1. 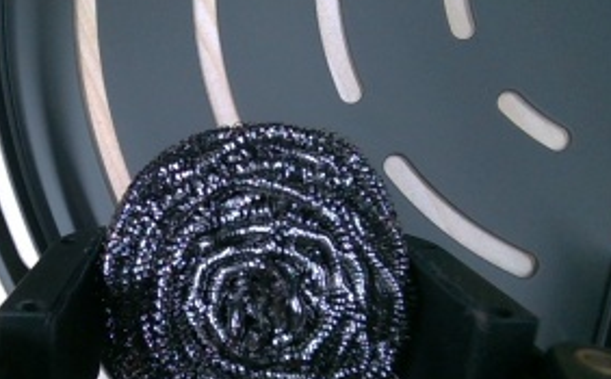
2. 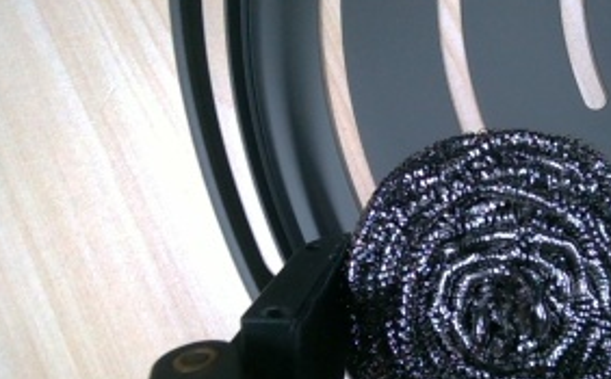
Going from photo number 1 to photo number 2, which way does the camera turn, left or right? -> left
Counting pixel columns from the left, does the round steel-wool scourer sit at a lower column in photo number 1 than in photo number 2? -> yes
